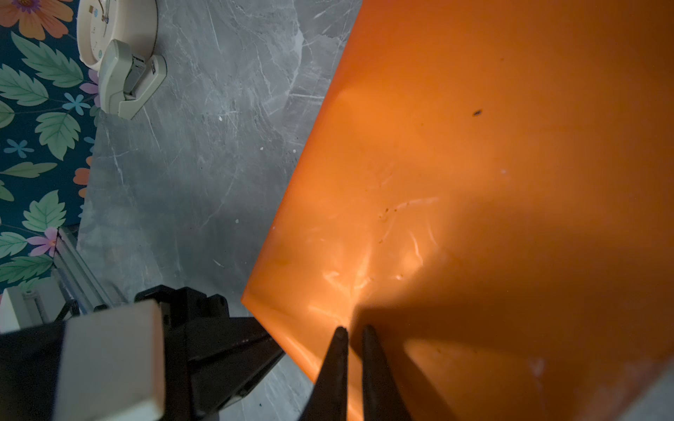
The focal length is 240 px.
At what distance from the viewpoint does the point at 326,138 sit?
10.0cm

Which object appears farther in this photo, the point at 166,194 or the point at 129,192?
the point at 129,192

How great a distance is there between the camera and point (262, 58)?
0.23m

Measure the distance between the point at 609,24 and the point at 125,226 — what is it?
1.649 feet

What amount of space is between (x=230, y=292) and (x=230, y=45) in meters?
0.24

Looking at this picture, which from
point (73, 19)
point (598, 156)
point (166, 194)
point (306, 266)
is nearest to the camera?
point (598, 156)

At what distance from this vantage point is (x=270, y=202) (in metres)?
0.22

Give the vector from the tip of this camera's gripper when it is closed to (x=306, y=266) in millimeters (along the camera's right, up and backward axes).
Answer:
(-19, 25, -11)

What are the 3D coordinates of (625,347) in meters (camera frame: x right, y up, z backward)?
(0.072, -0.035, -0.061)

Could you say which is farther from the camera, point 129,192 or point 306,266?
point 129,192

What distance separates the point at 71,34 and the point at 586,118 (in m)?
0.67

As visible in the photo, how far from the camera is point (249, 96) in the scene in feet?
0.77

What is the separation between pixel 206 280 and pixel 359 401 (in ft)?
0.86

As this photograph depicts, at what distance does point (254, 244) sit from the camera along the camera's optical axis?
23.0 centimetres

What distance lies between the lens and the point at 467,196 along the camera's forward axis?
0.246 feet

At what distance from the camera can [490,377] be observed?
7.3cm

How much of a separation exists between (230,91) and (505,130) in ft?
0.86

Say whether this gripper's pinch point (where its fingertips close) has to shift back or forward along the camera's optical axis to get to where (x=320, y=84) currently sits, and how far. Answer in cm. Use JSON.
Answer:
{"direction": "forward", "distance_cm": 10.2}

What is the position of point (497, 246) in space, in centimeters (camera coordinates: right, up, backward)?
(4.5, -1.2, -7.1)

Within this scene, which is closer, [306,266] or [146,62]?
[306,266]

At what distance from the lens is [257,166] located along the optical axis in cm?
22.9

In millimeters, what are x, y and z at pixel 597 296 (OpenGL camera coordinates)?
(66, -23, -63)

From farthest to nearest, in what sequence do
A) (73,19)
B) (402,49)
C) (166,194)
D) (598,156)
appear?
(73,19) → (166,194) → (402,49) → (598,156)

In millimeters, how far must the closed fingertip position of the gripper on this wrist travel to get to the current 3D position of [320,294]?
20

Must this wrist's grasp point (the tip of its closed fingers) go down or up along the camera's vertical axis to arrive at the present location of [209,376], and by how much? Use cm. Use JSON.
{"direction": "down", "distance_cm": 3.9}

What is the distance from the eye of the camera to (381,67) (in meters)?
0.09

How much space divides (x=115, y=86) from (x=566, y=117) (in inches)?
17.03
